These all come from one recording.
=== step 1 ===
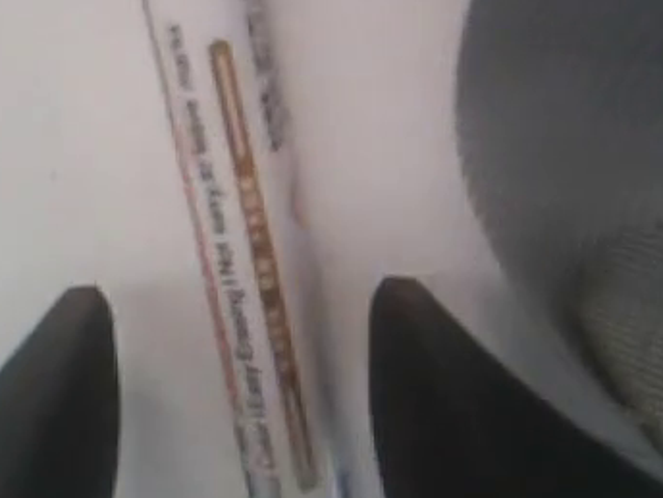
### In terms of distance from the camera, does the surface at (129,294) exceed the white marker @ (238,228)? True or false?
true

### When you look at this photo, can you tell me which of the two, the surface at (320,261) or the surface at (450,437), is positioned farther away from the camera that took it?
surface at (320,261)

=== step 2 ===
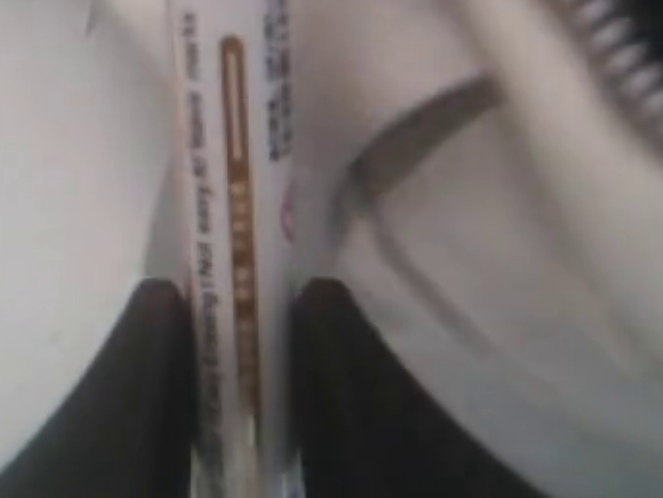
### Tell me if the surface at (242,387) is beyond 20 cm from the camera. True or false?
false

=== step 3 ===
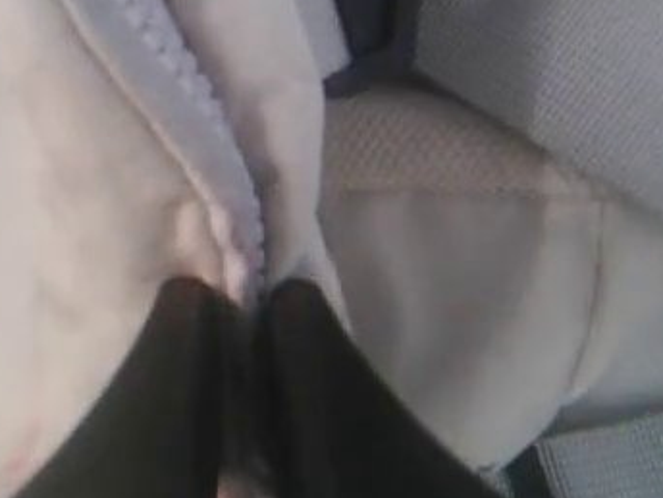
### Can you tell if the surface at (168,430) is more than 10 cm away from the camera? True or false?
false

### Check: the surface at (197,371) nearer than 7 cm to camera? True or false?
false

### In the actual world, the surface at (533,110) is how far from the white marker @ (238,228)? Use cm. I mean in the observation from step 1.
4.2

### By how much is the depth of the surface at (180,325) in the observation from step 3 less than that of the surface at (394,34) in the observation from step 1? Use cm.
2.7

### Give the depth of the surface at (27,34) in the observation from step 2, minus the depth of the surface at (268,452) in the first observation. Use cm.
8.1

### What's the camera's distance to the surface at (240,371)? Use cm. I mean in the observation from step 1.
13.1

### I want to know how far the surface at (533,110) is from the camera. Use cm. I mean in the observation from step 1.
12.8

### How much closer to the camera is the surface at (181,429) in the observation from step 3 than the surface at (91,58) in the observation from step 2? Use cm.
13.6

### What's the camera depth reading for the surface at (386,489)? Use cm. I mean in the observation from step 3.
7.7

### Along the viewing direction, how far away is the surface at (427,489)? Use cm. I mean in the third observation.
7.7

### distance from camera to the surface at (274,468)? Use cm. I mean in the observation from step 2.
11.0

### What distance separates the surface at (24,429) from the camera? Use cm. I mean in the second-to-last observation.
22.7

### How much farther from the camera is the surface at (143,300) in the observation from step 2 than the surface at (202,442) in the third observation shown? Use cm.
2.5

